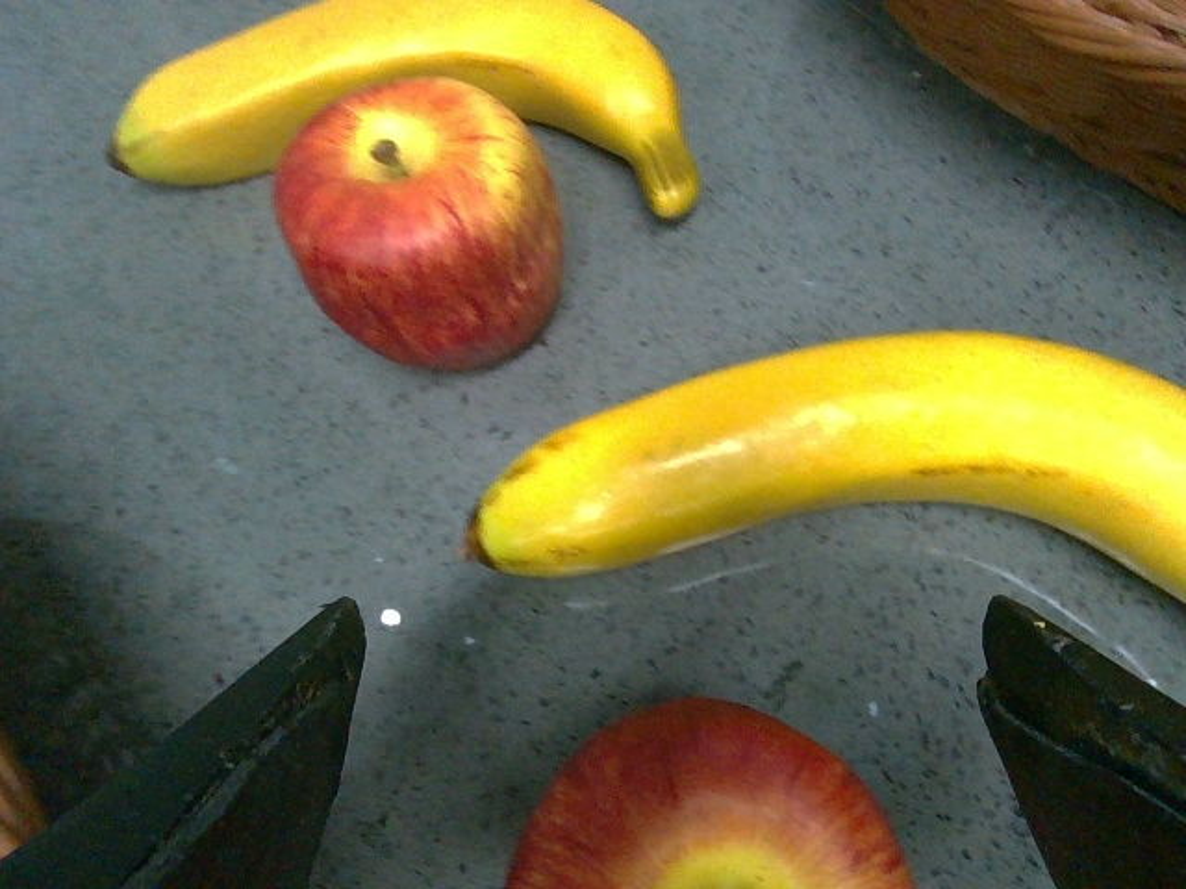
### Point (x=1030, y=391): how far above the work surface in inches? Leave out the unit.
1.4

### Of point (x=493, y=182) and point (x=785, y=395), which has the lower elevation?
point (x=785, y=395)

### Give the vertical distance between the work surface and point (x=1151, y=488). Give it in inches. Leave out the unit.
1.2

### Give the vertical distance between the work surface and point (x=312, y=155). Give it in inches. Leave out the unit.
2.4

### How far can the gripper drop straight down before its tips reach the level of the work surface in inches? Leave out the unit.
3.3

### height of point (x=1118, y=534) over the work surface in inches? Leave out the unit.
0.8

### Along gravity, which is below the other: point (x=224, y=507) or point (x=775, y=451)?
point (x=224, y=507)

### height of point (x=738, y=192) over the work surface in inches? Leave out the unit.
0.0

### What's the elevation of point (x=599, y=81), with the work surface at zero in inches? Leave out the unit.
1.1

